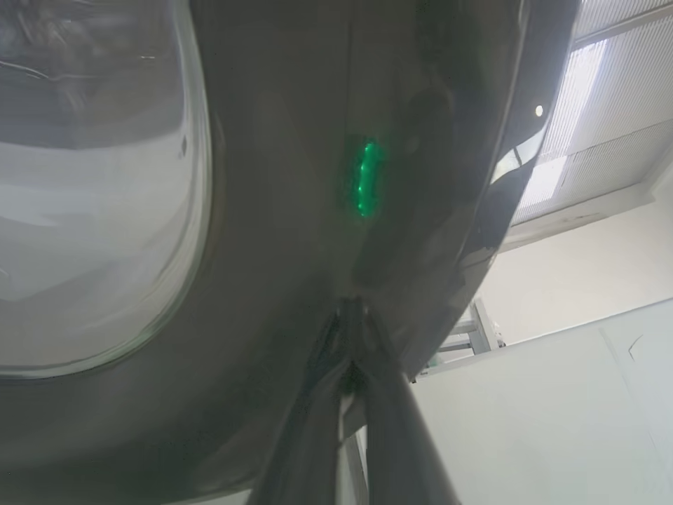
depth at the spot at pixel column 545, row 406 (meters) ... 1.102
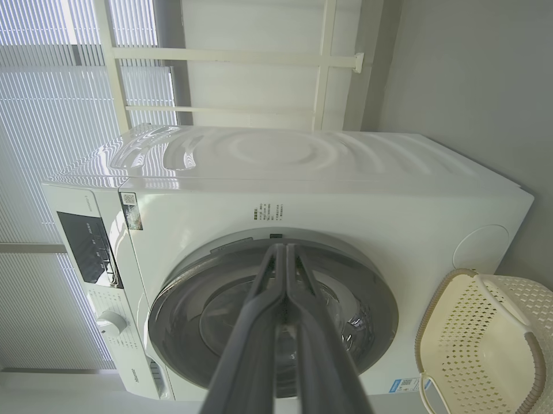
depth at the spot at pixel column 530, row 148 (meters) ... 0.472
